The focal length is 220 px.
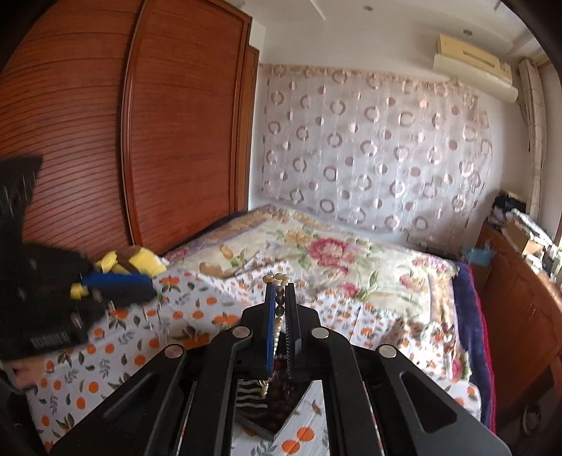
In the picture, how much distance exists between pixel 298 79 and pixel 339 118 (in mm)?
591

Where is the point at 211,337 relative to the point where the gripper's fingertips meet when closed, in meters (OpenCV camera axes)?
(-0.110, 0.123, 0.176)

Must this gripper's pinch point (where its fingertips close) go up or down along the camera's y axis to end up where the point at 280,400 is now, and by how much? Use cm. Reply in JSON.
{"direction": "down", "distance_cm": 15.2}

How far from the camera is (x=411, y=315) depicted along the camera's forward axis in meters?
0.694

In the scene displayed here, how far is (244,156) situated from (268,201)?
56.6 centimetres

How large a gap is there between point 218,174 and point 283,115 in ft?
3.908

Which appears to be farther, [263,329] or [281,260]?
[281,260]

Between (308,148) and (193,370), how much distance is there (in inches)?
83.45

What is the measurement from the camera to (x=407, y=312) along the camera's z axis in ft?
2.339

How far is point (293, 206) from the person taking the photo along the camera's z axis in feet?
7.416

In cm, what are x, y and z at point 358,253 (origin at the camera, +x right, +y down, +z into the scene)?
(42.1, 9.2, 110.8)

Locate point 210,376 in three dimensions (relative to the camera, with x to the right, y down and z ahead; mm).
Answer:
(-21, 44, 55)

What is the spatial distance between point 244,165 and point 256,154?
20.6 centimetres

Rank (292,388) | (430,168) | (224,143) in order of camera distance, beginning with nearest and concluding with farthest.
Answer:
(292,388)
(224,143)
(430,168)

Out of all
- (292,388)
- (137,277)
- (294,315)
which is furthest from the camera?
(292,388)

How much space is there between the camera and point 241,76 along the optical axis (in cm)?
103.6

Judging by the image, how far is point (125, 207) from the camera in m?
0.746

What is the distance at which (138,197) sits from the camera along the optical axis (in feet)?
2.522

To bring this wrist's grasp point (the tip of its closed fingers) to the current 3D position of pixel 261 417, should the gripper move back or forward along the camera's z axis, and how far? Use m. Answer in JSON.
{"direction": "forward", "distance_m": 0.052}

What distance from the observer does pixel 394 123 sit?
1495 mm

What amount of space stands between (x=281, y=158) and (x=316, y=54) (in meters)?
1.186

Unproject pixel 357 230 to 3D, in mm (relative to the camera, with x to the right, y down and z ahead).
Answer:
(760, -63, 2035)

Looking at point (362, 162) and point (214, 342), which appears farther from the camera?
point (362, 162)

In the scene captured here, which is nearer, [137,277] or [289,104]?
[137,277]

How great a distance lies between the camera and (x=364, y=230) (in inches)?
78.74

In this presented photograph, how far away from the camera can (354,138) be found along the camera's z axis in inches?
67.81

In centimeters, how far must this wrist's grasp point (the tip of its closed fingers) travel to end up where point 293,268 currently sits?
85.2
